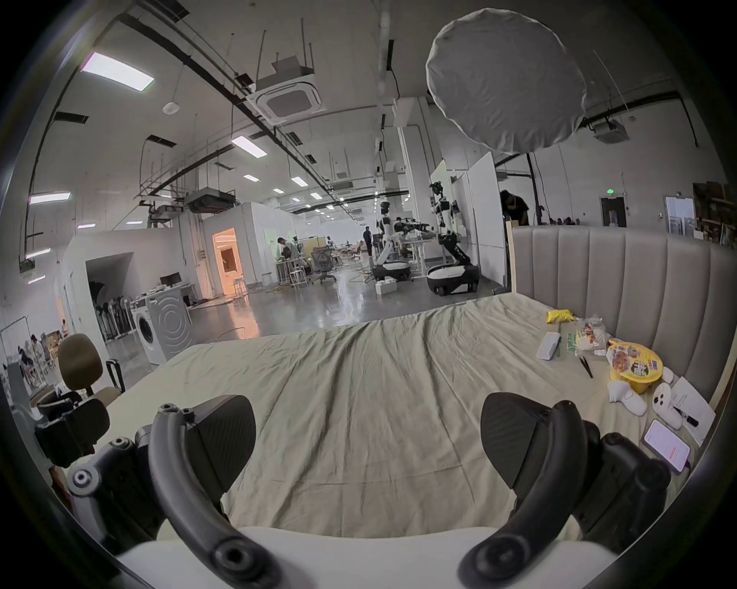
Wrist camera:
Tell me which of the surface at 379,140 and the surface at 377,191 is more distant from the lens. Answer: The surface at 377,191.
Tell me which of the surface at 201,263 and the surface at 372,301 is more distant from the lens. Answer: The surface at 201,263.
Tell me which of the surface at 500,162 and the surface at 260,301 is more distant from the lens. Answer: The surface at 500,162.
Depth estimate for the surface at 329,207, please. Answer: It's 6.88 metres away.
